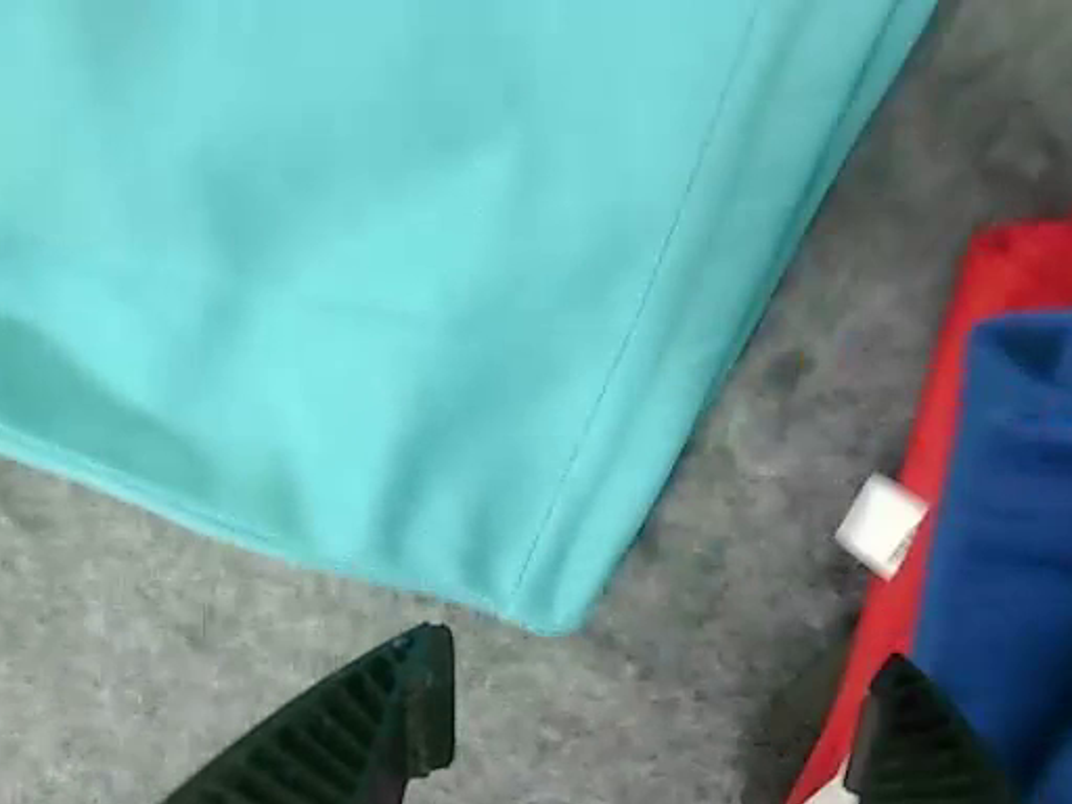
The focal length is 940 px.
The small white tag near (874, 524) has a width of 13 mm.
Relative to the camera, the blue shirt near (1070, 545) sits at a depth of 110 mm.
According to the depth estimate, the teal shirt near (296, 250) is 165 mm from the camera.
